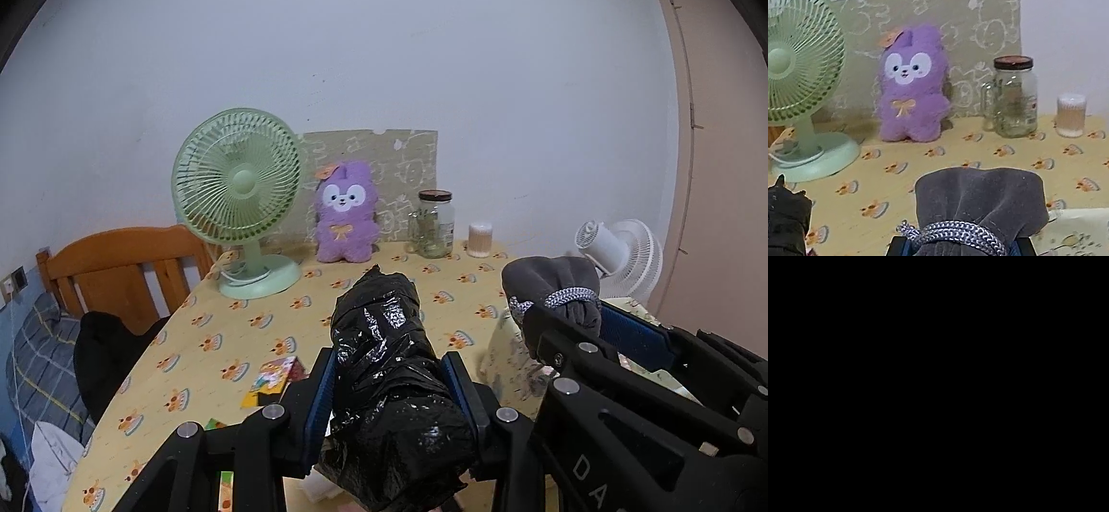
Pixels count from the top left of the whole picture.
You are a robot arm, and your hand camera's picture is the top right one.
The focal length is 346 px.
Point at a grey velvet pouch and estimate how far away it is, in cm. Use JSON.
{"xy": [975, 216], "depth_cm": 12.0}
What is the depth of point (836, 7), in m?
0.636
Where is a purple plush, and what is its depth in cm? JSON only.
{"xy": [912, 88], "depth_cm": 61.0}
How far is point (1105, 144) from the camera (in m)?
0.578
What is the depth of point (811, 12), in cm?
42.1
